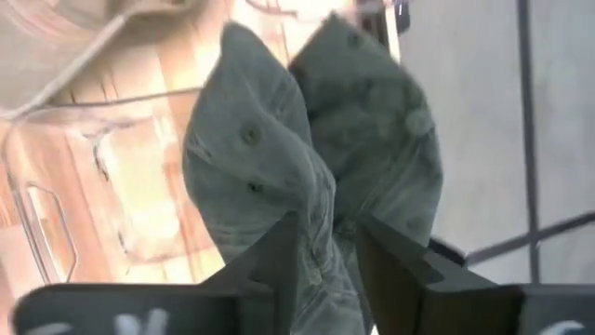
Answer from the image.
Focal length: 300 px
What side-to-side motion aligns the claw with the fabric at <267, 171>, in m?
Left by 0.023m

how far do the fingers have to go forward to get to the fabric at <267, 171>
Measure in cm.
~1.8cm

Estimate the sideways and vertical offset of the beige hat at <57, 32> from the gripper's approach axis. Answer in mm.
Left by 220mm; up by 77mm

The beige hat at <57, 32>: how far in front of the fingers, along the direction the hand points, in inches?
~7.4in

